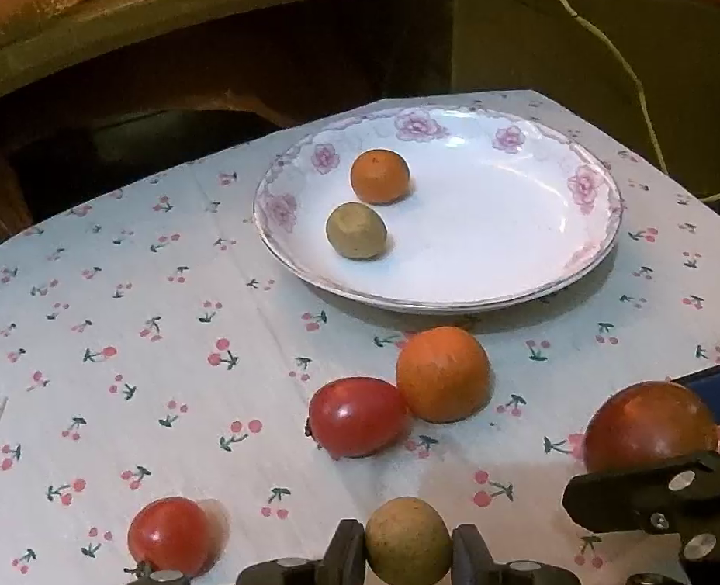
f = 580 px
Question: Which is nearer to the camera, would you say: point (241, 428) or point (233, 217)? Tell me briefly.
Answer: Of point (241, 428) and point (233, 217), the lower depth value goes to point (241, 428).

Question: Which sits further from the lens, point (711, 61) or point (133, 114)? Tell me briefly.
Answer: Of point (133, 114) and point (711, 61), the one farther from the camera is point (711, 61).

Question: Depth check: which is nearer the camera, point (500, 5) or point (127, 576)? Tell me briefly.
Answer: Between point (500, 5) and point (127, 576), the one that comes first in depth is point (127, 576).

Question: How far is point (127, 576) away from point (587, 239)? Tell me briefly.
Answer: The actual distance between point (127, 576) and point (587, 239) is close to 0.246 meters.

